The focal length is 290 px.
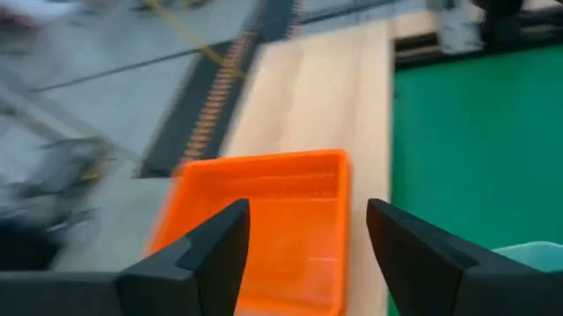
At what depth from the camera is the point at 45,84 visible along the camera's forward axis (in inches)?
147.27

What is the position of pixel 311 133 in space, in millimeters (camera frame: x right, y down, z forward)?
(30, -29, 306)

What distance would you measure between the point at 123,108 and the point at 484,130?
2850 mm

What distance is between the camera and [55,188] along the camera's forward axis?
2.170 meters

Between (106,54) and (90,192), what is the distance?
221.2cm

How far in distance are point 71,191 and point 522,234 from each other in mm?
2648

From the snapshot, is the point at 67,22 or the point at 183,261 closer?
the point at 183,261

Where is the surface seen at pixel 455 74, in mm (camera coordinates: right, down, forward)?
(279, -141, 460)

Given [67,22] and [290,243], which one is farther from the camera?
[67,22]

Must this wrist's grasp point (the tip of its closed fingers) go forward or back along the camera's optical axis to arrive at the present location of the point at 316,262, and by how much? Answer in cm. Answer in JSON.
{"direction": "forward", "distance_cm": 12.3}

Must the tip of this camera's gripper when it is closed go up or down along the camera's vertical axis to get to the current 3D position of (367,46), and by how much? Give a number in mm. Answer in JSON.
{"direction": "up", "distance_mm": 161}

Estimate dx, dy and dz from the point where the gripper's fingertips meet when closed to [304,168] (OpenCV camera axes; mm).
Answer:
(7, -13, 128)

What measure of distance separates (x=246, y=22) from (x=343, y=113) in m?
2.531

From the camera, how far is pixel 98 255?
1693mm

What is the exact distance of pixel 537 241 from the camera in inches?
12.02

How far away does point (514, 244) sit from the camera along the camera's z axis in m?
0.311

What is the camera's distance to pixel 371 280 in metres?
0.209

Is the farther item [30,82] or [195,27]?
[30,82]

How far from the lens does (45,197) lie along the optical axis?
2140mm

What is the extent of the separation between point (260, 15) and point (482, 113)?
2.402m

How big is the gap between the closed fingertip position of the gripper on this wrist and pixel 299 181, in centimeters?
14.3

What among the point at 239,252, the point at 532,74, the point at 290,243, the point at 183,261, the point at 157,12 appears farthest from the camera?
the point at 157,12

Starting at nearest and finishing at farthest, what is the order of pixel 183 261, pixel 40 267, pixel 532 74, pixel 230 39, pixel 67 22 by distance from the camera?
pixel 183 261 → pixel 532 74 → pixel 40 267 → pixel 230 39 → pixel 67 22

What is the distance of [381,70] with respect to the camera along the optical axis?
0.320 metres

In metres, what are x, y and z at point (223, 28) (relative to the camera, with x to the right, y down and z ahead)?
(-0.551, -1.217, 2.606)

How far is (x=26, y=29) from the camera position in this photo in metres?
4.428

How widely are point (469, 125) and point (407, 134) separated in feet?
0.271
